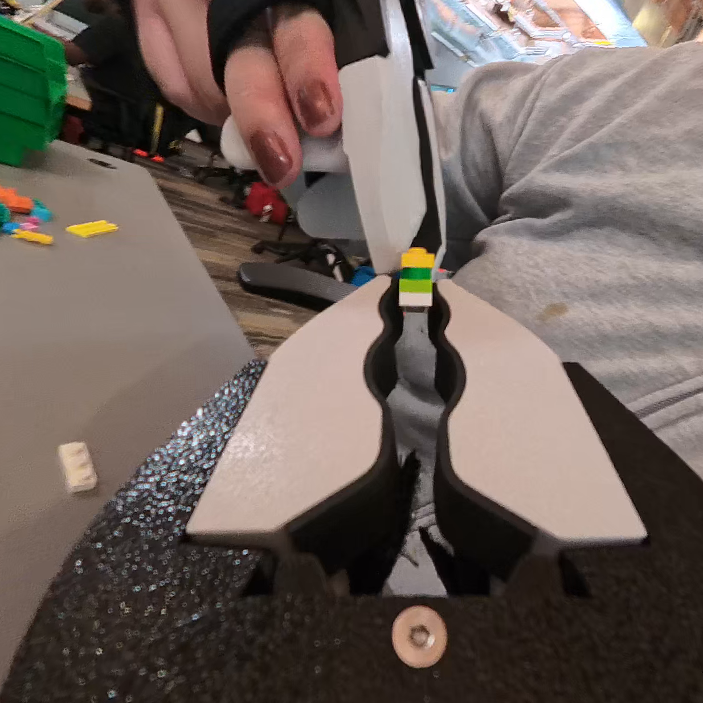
**Question:** Find the distance between the point at column 250, row 340 and the camera. In cm, please.
**Answer:** 201.6

**Question:** Estimate depth: the point at column 356, row 493. In cm, please.
**Answer:** 7.1

**Question:** Distance of the point at column 585, row 498 from the lens (cm)?
**Answer:** 6.6

**Question:** Between the point at column 81, row 319 and the point at column 138, row 178, which is at greater depth?
**Answer:** point at column 138, row 178

**Question:** Depth comparison between the point at column 502, row 390 and the point at column 101, row 472: which is farther?
**Answer:** point at column 101, row 472

**Question:** The point at column 356, row 493 is how far from the point at column 585, row 498 (cm)?
**Answer:** 3.4

